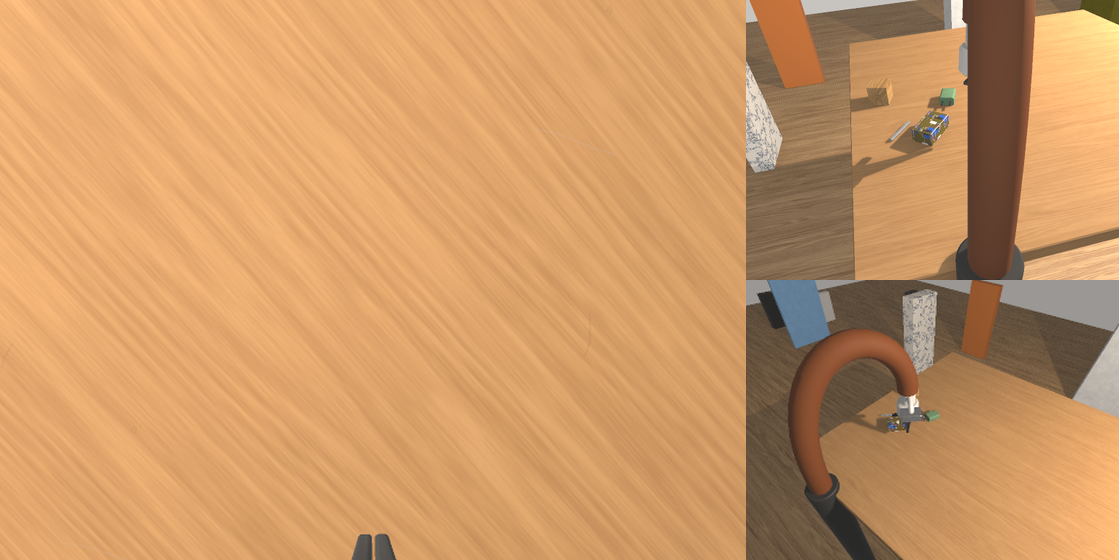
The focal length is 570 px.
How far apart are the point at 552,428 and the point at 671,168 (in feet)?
0.32

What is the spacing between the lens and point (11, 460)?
19.3 centimetres

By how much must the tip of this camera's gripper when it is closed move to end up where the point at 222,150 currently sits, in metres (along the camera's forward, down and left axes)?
(0.048, -0.109, 0.050)

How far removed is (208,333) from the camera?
0.19 metres

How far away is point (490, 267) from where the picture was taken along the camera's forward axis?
0.20 m

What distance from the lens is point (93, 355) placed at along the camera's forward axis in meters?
0.19

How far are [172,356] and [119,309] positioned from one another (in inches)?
0.92

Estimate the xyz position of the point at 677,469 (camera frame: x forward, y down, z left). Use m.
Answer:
(0.202, 0.067, -0.108)

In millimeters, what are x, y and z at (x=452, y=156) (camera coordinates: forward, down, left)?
(192, -41, -27)

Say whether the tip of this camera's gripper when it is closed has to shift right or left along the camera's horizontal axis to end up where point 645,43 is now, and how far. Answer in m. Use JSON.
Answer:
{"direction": "right", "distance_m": 0.092}

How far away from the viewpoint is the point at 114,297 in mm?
191

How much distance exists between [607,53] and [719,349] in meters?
0.11

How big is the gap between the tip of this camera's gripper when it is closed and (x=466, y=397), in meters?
0.07

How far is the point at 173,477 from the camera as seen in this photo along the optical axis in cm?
19.6

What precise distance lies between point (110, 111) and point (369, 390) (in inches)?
4.99

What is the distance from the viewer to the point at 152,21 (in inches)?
7.32

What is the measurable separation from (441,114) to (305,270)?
69 mm

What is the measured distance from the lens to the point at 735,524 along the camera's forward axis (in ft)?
0.67

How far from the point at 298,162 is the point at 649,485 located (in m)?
0.17

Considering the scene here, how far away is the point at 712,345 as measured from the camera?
19.9 cm

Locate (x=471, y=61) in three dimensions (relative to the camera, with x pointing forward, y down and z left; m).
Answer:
(0.190, -0.073, -0.033)
